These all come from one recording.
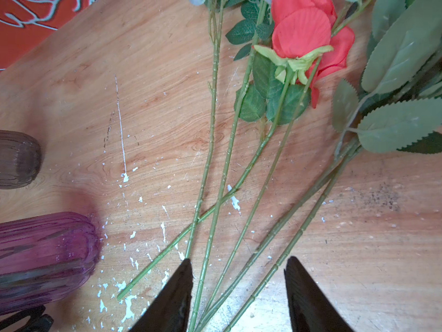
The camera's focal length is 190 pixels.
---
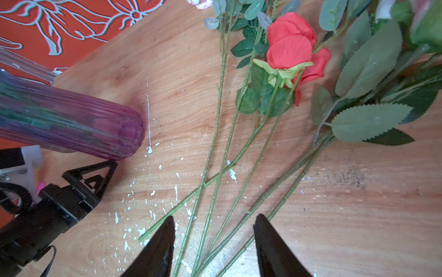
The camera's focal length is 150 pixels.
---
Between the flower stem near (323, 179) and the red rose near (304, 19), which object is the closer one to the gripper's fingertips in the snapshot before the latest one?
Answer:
flower stem
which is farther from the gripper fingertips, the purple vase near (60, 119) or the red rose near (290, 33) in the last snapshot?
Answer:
purple vase
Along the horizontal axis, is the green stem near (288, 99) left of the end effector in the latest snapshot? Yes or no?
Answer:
no
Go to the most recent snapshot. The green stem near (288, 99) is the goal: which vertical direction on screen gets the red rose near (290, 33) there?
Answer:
down
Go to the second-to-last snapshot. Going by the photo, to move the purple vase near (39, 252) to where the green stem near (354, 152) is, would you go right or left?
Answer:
right
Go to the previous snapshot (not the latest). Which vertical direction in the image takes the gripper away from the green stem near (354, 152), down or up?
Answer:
down
